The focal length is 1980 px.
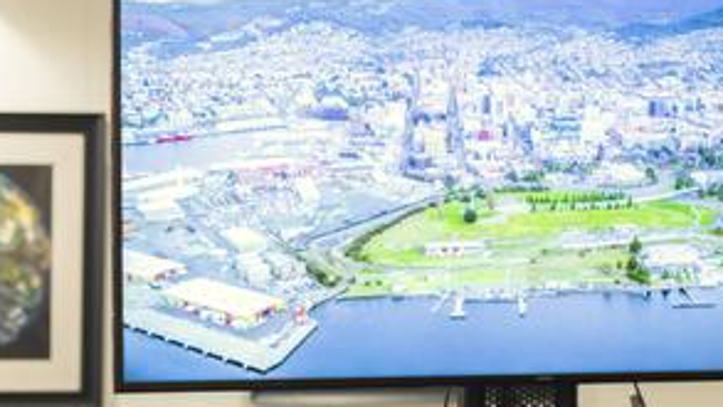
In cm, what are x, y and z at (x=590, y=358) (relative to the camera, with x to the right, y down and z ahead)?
(42, 29, 368)

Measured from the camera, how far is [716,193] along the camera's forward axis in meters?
3.72

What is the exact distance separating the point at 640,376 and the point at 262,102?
2.86ft

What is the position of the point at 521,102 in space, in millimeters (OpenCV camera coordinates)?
(288, -182, 3604)

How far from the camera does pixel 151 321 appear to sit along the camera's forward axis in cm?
346

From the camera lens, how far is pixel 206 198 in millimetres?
3468

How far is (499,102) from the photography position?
3.59 meters

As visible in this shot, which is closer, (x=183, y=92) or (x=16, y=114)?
(x=183, y=92)

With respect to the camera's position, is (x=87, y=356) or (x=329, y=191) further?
(x=87, y=356)

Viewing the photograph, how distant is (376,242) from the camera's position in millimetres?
3541

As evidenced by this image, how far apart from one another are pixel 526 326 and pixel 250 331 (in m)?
0.52

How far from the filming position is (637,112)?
366 centimetres

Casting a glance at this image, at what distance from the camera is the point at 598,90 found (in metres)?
3.65

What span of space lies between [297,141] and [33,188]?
12.8 ft

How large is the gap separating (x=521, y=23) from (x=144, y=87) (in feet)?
2.29

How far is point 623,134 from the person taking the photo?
366cm

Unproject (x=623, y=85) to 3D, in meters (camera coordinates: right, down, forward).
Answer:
(0.48, -0.22, 3.66)

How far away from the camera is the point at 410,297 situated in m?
3.58

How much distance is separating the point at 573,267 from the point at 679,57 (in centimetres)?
44

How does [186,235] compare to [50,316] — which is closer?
[186,235]

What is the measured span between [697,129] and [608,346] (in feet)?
1.42
